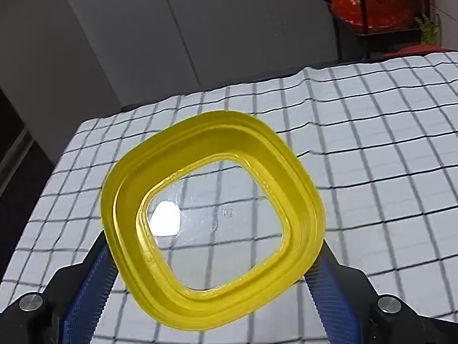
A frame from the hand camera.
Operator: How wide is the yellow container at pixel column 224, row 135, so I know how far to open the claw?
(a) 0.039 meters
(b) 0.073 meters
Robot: (b)
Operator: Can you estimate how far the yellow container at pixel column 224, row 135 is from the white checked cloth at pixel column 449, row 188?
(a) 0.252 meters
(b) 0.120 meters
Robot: (a)
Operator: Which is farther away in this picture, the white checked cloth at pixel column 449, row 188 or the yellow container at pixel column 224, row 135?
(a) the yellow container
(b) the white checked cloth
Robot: (b)
